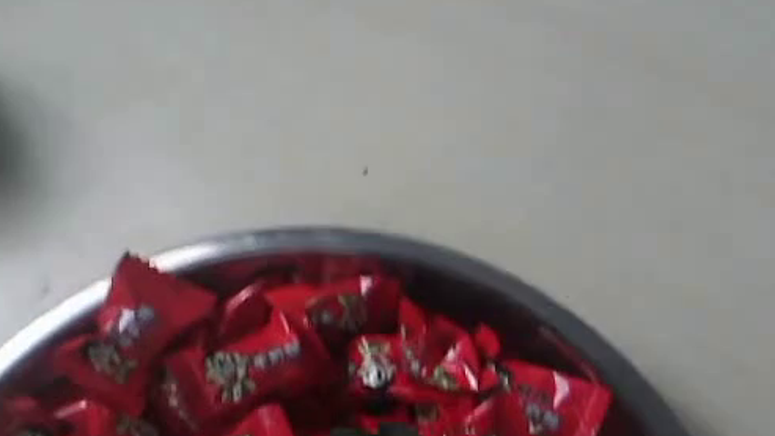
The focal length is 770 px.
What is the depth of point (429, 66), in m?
0.30
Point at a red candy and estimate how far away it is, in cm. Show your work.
Pixel: (151, 307)
Opposite edges: (92, 392), (173, 278)
Span in the image = √((173 - 92)² + (392 - 278)²) = 140 px
Actual span ≈ 4.2 cm
Depth = focal length · actual span / span in the image = 770 · 4.2 / 140 = 23.1 cm
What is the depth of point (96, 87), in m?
0.32
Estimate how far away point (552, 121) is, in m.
0.28
